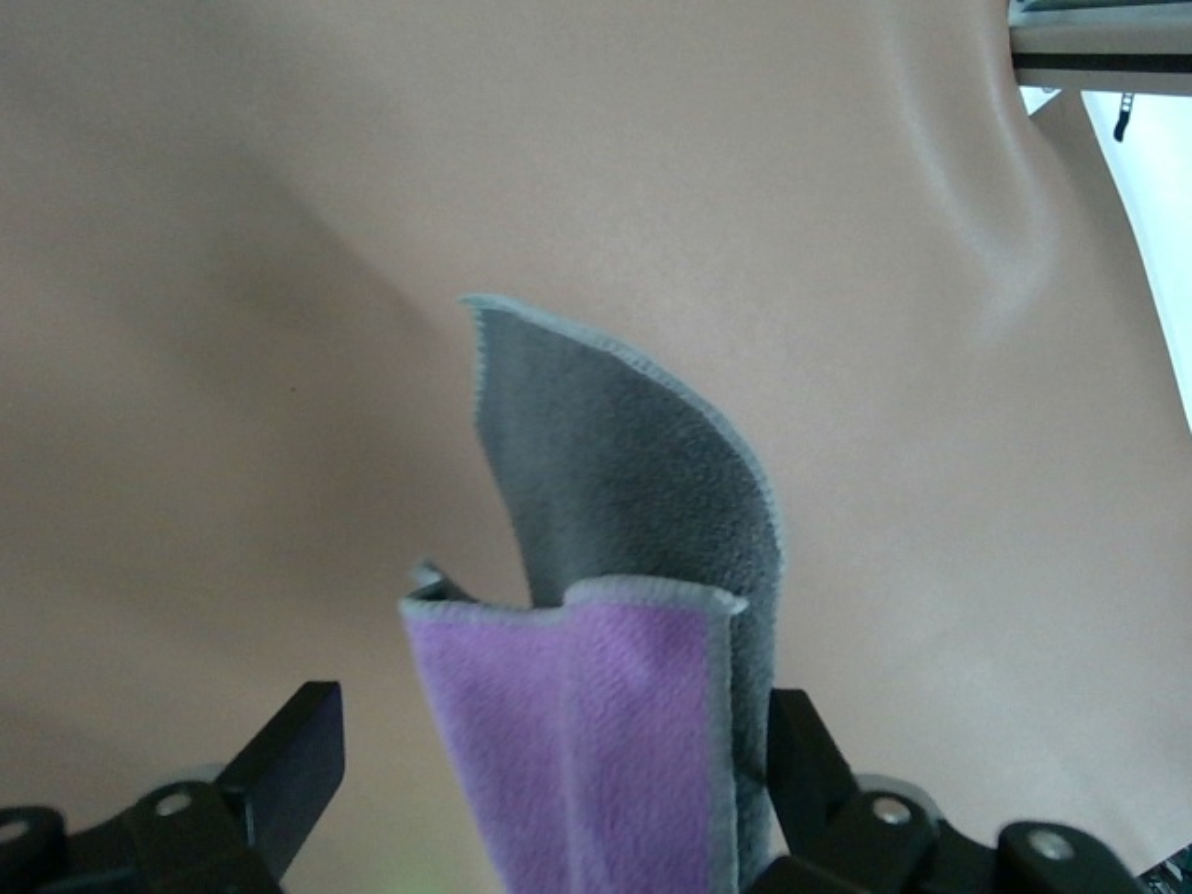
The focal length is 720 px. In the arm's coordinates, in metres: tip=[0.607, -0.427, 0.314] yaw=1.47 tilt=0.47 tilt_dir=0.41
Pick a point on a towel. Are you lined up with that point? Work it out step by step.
Towel: at (602, 708)
Going straight down, the gripper lands at: (553, 714)
Gap right in the image ≈ 0.010 m
Gap up in the image ≈ 0.006 m
Image right, in the arm's axes = (cos(yaw), sin(yaw)) = (cos(1.47), sin(1.47)) = (0.101, 0.995)
Image up, in the arm's axes = (-sin(yaw), cos(yaw)) = (-0.995, 0.101)
Move = gap right × image right + gap up × image up = 0.010 × (0.101, 0.995) + 0.006 × (-0.995, 0.101) = (-0.005, 0.011) m
New position = tip + move = (0.607, -0.427) + (-0.005, 0.011) = (0.602, -0.416) m
Distance to move = √((-0.005)² + 0.011²) = 0.012 m
Lined up (within 0.02 m)? 0.012 < 0.02, so yes
